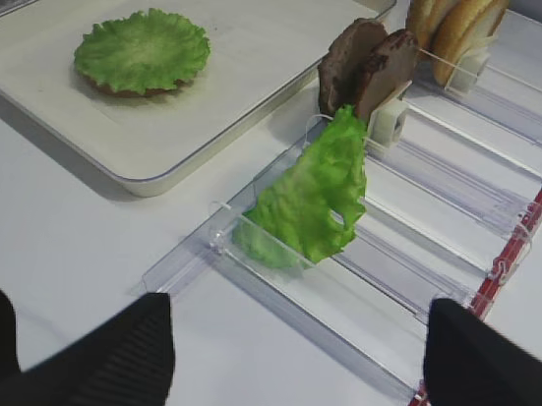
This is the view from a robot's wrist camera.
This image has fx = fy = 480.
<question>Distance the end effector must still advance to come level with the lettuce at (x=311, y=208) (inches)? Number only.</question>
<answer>6.8</answer>
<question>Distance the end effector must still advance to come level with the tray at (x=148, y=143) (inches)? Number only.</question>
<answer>11.0</answer>
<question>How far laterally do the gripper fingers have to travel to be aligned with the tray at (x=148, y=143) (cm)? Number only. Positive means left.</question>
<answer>12.5</answer>
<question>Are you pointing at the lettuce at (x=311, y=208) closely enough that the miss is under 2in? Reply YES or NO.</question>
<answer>YES</answer>
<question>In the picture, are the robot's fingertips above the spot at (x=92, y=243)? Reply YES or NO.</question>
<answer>NO</answer>
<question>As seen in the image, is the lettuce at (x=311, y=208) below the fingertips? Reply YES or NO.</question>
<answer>NO</answer>
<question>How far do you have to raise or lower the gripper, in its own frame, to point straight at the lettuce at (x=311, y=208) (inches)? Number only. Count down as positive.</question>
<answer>1.3</answer>
